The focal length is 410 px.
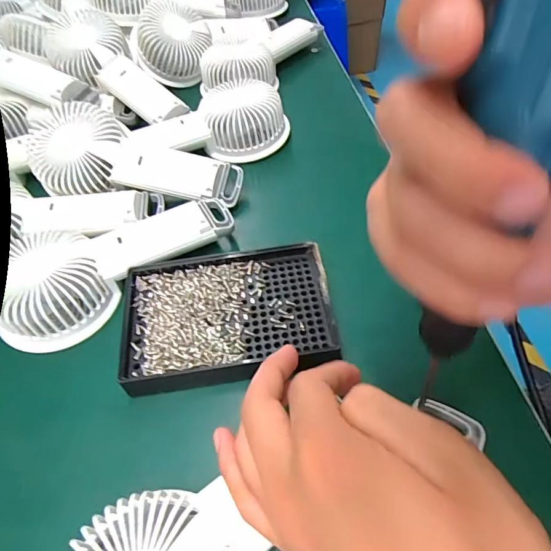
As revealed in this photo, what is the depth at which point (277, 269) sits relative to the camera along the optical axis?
0.979 ft

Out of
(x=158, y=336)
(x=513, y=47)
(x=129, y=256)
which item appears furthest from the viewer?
(x=129, y=256)

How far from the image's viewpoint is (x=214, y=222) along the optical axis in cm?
31.9

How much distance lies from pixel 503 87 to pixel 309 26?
18.17 inches

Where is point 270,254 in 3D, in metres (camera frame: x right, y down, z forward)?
(-0.003, -0.016, 0.305)

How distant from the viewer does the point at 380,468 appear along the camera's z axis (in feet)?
0.43

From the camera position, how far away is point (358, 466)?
133 mm

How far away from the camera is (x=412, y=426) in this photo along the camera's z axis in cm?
14.0

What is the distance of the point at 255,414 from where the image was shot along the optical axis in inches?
7.16

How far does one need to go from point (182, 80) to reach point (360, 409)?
0.44 m

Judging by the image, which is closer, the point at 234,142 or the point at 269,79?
the point at 234,142

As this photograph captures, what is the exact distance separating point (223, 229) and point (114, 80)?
0.736 ft

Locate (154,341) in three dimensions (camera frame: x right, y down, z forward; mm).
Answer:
(-79, 43, 263)

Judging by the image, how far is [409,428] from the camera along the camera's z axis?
139 millimetres

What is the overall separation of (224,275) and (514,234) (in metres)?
0.21

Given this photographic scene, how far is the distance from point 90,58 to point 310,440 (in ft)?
1.41

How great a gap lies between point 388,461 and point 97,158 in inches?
12.38

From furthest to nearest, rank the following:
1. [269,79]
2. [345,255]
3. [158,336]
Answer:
[269,79] > [345,255] > [158,336]

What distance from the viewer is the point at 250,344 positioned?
10.36 inches

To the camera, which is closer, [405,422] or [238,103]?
[405,422]

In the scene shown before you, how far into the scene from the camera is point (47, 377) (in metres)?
0.28

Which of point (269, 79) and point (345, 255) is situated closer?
point (345, 255)

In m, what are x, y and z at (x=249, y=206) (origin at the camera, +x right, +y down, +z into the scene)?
(-0.023, -0.062, 0.364)
